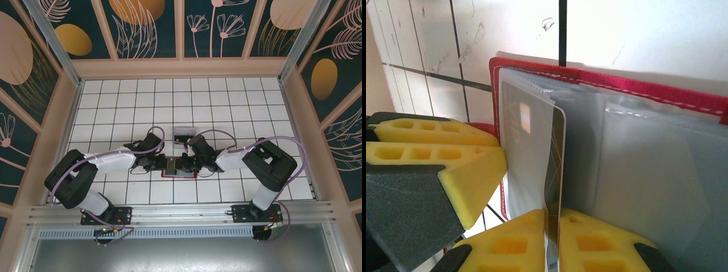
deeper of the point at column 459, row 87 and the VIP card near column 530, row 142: the point at column 459, row 87
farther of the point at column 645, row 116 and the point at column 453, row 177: the point at column 453, row 177
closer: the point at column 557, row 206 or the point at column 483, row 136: the point at column 557, row 206
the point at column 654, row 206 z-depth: 62 mm
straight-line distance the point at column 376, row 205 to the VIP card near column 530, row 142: 63 mm
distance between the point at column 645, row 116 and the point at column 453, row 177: 75 mm
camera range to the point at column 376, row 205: 83 mm
